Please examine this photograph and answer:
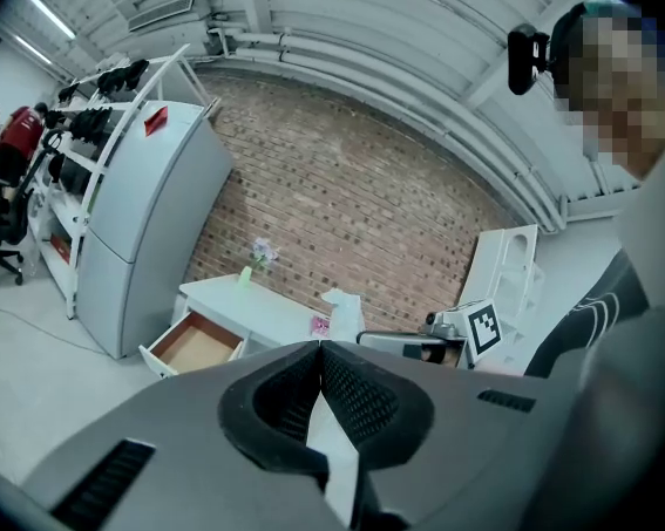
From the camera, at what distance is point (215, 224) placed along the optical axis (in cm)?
120.2

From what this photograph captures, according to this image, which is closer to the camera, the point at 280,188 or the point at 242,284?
the point at 242,284

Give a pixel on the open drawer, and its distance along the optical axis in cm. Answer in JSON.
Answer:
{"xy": [195, 345], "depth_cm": 67.5}

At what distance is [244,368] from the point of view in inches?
2.74

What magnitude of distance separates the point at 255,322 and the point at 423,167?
1.78 m

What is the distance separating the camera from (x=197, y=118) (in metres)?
0.57

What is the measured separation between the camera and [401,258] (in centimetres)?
140.0

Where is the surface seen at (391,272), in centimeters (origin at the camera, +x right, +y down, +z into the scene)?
(47.1, 5.9, 139.4)

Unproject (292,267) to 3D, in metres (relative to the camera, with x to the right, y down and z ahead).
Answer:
(-0.298, 0.019, 1.298)

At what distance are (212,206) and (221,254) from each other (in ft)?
1.32

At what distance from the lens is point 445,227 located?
56.69 inches

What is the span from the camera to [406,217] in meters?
1.39

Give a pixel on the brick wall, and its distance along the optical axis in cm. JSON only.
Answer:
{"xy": [343, 217], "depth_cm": 132.7}

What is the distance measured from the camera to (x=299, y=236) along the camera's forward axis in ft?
4.24

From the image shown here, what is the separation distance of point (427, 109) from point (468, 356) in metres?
1.81

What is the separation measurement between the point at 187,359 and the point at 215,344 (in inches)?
6.24

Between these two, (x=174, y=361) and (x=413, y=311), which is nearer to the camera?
(x=174, y=361)

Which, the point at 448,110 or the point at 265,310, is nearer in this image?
the point at 265,310

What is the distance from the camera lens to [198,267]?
1197 mm
